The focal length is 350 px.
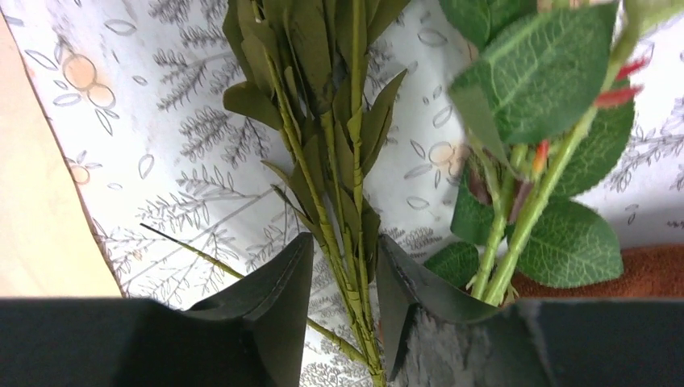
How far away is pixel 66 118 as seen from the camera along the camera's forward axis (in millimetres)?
132

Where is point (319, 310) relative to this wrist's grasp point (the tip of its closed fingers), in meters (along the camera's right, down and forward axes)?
(-0.012, 0.037, 0.022)

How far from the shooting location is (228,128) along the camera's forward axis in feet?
0.436

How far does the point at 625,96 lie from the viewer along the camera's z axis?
0.096m

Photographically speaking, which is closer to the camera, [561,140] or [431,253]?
[561,140]

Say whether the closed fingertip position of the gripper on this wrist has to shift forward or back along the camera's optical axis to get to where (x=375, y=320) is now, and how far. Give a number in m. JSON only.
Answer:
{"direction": "forward", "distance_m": 0.021}

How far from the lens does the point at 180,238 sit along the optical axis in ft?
0.507

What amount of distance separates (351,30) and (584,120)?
2.94 inches

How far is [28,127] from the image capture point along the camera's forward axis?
0.440 ft

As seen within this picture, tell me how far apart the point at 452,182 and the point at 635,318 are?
0.362 feet

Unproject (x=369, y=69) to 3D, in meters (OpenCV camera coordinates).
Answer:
(0.009, -0.045, 0.122)

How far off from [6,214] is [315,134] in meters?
0.144

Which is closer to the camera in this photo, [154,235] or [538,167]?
[538,167]

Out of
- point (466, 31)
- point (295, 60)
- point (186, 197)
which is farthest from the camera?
point (186, 197)

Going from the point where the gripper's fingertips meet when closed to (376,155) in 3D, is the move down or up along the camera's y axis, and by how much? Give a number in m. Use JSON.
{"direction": "up", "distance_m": 0.035}

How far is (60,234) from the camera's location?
0.155 m

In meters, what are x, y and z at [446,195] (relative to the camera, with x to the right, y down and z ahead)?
(0.041, -0.001, 0.143)

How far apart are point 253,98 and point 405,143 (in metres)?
0.058

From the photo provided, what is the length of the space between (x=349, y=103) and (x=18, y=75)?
12.1 cm

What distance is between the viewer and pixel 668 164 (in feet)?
0.442

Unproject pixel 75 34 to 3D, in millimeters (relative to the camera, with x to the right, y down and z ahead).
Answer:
(-93, -57, 119)

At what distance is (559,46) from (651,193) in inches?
3.68

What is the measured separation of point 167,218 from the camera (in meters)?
0.150

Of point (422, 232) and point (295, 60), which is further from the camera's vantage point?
point (422, 232)

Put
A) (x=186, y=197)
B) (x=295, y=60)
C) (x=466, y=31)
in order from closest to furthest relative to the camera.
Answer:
1. (x=466, y=31)
2. (x=295, y=60)
3. (x=186, y=197)

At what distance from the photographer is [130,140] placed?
13.6 cm

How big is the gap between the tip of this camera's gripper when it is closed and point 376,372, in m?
0.078
